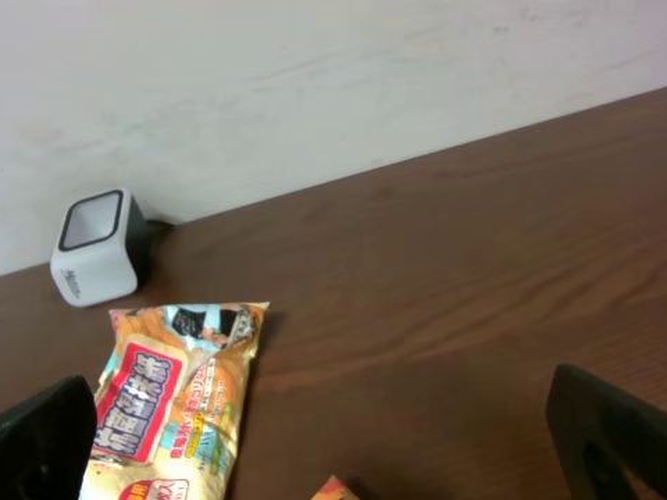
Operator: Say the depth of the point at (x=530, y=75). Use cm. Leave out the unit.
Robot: 56.4
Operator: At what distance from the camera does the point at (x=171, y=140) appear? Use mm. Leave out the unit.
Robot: 554
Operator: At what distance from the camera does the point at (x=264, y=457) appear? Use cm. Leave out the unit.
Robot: 27.6
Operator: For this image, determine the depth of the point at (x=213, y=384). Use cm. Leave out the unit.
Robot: 30.2
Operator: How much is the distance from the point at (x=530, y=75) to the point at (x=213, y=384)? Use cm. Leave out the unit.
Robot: 51.6
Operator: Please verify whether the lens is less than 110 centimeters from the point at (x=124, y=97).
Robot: Yes
